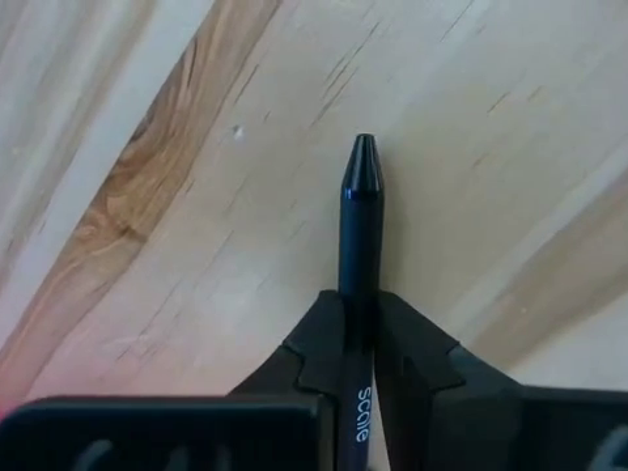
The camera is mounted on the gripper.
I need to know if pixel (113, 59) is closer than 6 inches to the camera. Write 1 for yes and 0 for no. 1
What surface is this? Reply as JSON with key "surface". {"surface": "light wood with visible grain"}
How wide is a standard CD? A standard CD is 12 centimetres across.
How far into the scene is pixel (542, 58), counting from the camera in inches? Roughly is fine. About 3 inches
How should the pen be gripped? Gently, across its narrow barrel.
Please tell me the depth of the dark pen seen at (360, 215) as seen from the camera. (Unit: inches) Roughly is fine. About 3 inches
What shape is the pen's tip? The tip is a tapered cone with a blunt end.
